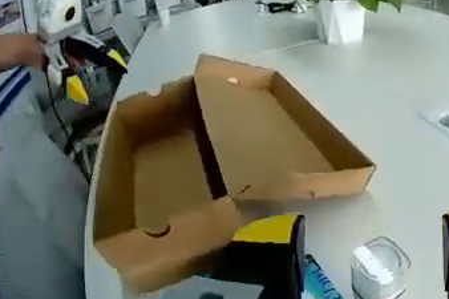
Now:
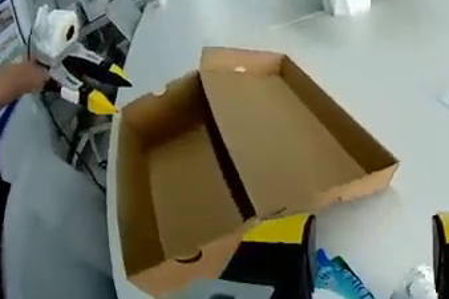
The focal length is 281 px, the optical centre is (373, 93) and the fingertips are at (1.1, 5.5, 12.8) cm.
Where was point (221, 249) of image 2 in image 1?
[191, 227]
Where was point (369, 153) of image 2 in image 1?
[348, 159]
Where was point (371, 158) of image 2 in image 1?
[348, 164]
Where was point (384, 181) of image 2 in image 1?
[360, 184]
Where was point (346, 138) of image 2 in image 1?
[328, 149]
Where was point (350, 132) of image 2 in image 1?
[332, 141]
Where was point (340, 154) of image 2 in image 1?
[322, 163]
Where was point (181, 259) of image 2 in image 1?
[150, 233]
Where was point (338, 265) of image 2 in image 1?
[307, 262]
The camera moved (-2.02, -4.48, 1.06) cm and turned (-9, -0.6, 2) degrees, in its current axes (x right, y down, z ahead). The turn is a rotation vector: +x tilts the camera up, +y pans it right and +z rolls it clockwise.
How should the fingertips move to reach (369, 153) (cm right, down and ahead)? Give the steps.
In image 1: (348, 159)
Lens distortion: small
With the camera's turn undone = (348, 159) rotated by (9, 0.6, -2) degrees = (353, 114)
Shift in y = 114 - 153 = -39 px
Pixels from centre = 114 - 93 = 21 px
Depth = (focal length * move down - pixels from centre * move ahead) / shift = (281 * (-4.48) - 21 * 1.06) / (-39) = (-1258.88 - 22.26) / (-39) = -1281.14 / (-39) = 32.8 cm
Right of the camera = (x - centre x) * depth / focal length = (369 - 373) * 32.8 / 281 = -0.5 cm
Down from the camera = (y - centre y) * depth / focal length = (153 - 93) * 32.8 / 281 = 7.0 cm
From the fingertips = (right, down, depth) - fingertips = (-0.5, 7.0, 32.8) - (1.1, 5.5, 12.8) = (-1.6, 1.5, 20.0) cm
Between the fingers? no
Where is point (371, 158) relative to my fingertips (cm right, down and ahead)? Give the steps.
In image 1: (348, 164)
Lens distortion: small
With the camera's turn undone = (348, 164) rotated by (9, 0.6, -2) degrees = (353, 119)
Shift in y = 119 - 158 = -39 px
Pixels from centre = 119 - 93 = 26 px
Depth = (focal length * move down - pixels from centre * move ahead) / shift = (281 * (-4.48) - 26 * 1.06) / (-39) = (-1258.88 - 27.56) / (-39) = -1286.44 / (-39) = 33.0 cm
Right of the camera: about -0.3 cm
Down from the camera: about 7.8 cm
From the fingertips = (right, down, depth) - fingertips = (-0.3, 7.8, 33.0) - (1.1, 5.5, 12.8) = (-1.4, 2.3, 20.2) cm
Between the fingers? no
